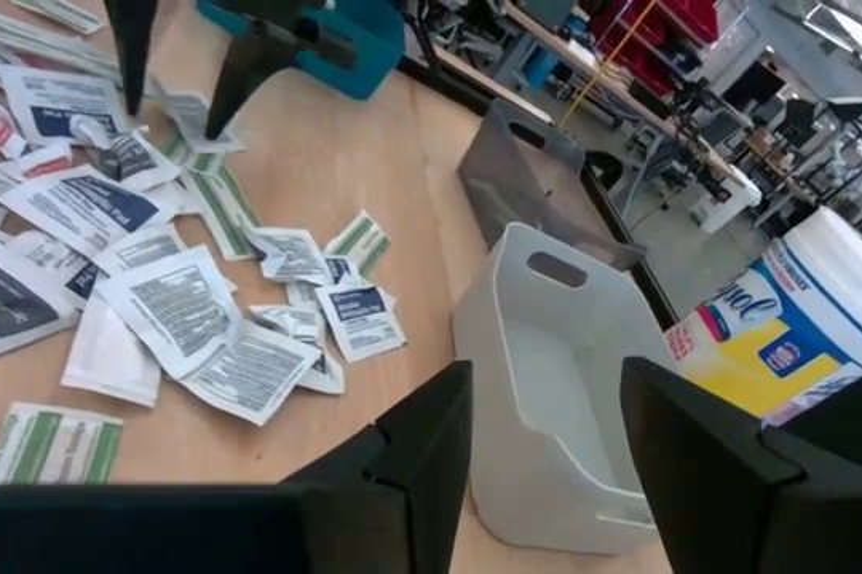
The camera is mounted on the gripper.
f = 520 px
1. Estimate how far the green-striped strip at 40,436 sits to the left or right of the gripper tips. (Unit: cm) Return JSON. Use signs: + is right.
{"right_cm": -17.5}
2. right shift needed to reach the small white packet at 367,332? Return JSON.
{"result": false}
3. Vertical misalignment, gripper frame, to the green-striped strip at 40,436: how much and which way in cm? Return JSON. Use signs: + is down.
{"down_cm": 5.8}
